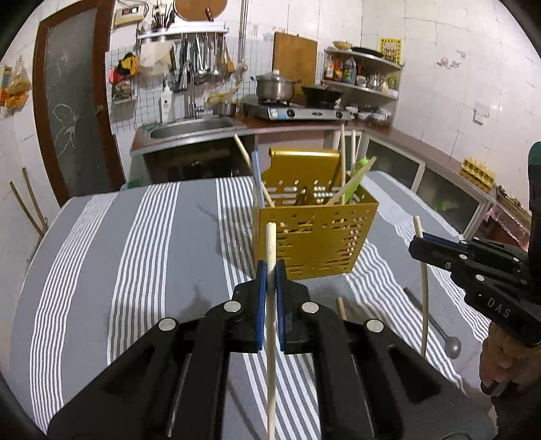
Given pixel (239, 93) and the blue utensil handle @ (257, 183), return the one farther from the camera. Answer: pixel (239, 93)
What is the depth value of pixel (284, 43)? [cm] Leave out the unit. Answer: 121.8
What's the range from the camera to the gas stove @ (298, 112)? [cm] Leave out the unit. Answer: 111.7
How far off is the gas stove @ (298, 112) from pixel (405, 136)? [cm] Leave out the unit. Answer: 101.6
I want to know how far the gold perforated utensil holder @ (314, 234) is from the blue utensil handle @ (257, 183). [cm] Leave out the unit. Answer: 9.5
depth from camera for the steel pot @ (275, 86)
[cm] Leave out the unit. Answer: 107.5
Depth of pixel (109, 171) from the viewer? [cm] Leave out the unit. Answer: 113.9
